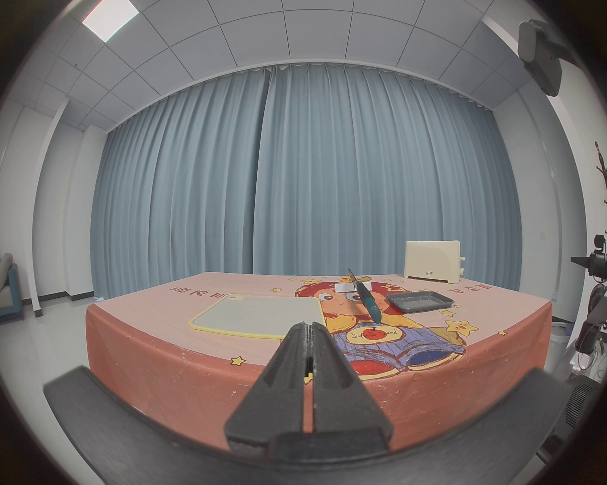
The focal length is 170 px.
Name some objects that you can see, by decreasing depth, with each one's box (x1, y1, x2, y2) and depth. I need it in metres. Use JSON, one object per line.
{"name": "cream toaster", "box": [404, 241, 465, 284], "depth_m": 0.519}
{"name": "dark gray tray", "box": [387, 291, 454, 313], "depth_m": 0.354}
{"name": "white cutting board", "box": [190, 294, 325, 339], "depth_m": 0.310}
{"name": "knife with teal handle", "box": [348, 269, 382, 324], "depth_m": 0.293}

